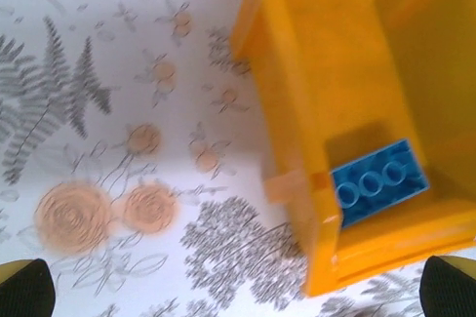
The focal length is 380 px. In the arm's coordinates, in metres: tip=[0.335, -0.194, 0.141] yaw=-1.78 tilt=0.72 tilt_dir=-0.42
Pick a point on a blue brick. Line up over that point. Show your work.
Blue brick: at (377, 180)
Where the gripper would land: (195, 252)
Gap right in the image ≈ 0.099 m
Gap up in the image ≈ 0.037 m
Image right, in the arm's axes = (cos(yaw), sin(yaw)) = (cos(-1.78), sin(-1.78)) = (-0.208, -0.978)
Image up, in the arm's axes = (-sin(yaw), cos(yaw)) = (0.978, -0.208)
Move = gap right × image right + gap up × image up = 0.099 × (-0.208, -0.978) + 0.037 × (0.978, -0.208) = (0.016, -0.105) m
Target = tip + move = (0.335, -0.194) + (0.016, -0.105) = (0.351, -0.299) m
Length of the move = √(0.016² + (-0.105)²) = 0.106 m
Already lined up (within 0.02 m)? 0.106 ≥ 0.02, so no
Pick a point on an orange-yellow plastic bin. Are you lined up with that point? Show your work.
Orange-yellow plastic bin: at (374, 33)
Where the gripper would land: (195, 252)
Gap right in the image ≈ 0.120 m
Gap up in the image ≈ 0.141 m
Image right, in the arm's axes = (cos(yaw), sin(yaw)) = (cos(-1.78), sin(-1.78)) = (-0.208, -0.978)
Image up, in the arm's axes = (-sin(yaw), cos(yaw)) = (0.978, -0.208)
Move = gap right × image right + gap up × image up = 0.120 × (-0.208, -0.978) + 0.141 × (0.978, -0.208) = (0.113, -0.147) m
Target = tip + move = (0.335, -0.194) + (0.113, -0.147) = (0.448, -0.341) m
Length of the move = √(0.113² + (-0.147)²) = 0.185 m
Lined up (within 0.02 m)? 0.185 ≥ 0.02, so no
